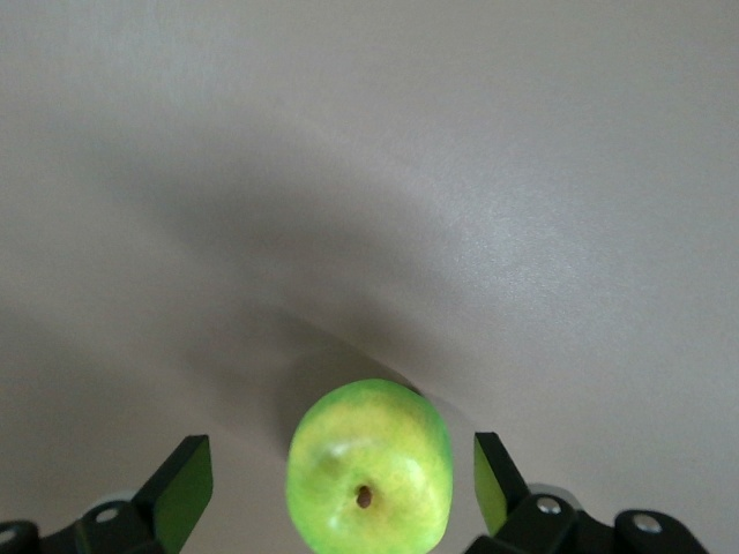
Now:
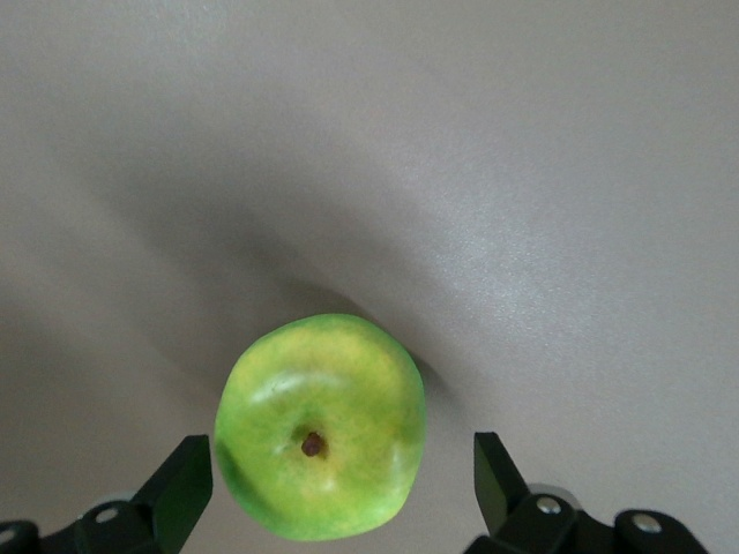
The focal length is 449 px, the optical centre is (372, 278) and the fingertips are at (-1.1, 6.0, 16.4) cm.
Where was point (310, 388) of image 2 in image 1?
[354, 455]
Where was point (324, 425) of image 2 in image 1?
[371, 482]
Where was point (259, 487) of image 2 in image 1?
[329, 538]
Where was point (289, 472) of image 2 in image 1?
[350, 523]
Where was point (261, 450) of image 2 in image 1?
[326, 509]
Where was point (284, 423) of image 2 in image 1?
[340, 485]
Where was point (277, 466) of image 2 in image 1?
[340, 520]
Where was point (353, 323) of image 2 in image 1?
[379, 392]
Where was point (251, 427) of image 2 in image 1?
[315, 493]
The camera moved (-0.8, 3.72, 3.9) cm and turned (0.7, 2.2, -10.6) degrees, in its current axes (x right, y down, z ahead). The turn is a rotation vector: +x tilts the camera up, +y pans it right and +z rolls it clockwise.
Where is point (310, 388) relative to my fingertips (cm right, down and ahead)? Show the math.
In image 1: (354, 455)
Lens distortion: small
With the camera's turn undone = (354, 455) rotated by (-0.7, -2.2, 10.6) degrees = (304, 454)
Shift in y = 454 − 388 = 66 px
Pixels from centre = 454 − 278 = 176 px
Depth = (focal length × move down − pixels from centre × move ahead) / shift = (449 × 3.72 − 176 × 3.9) / 66 = (1670.28 − 686.4) / 66 = 983.88 / 66 = 14.9 cm
Right of the camera = (x − centre x) × depth / focal length = (310 − 372) × 14.9 / 449 = -2.1 cm
Down from the camera = (y − centre y) × depth / focal length = (388 − 278) × 14.9 / 449 = 3.7 cm
Offset = (right, down, depth) − fingertips = (-2.1, 3.7, 14.9) − (-1.1, 6.0, 16.4) = (-1.0, -2.3, -1.5) cm
If I closed now, would that point be between the fingertips? no
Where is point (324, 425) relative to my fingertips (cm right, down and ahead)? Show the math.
In image 1: (371, 482)
Lens distortion: small
With the camera's turn undone = (371, 482) rotated by (-0.7, -2.2, 10.6) degrees = (315, 484)
Shift in y = 484 − 425 = 59 px
Pixels from centre = 484 − 278 = 206 px
Depth = (focal length × move down − pixels from centre × move ahead) / shift = (449 × 3.72 − 206 × 3.9) / 59 = (1670.28 − 803.4) / 59 = 866.88 / 59 = 14.7 cm
Right of the camera = (x − centre x) × depth / focal length = (324 − 372) × 14.7 / 449 = -1.6 cm
Down from the camera = (y − centre y) × depth / focal length = (425 − 278) × 14.7 / 449 = 4.8 cm
Offset = (right, down, depth) − fingertips = (-1.6, 4.8, 14.7) − (-1.1, 6.0, 16.4) = (-0.5, -1.2, -1.7) cm
If I closed now, would that point be between the fingertips? maybe
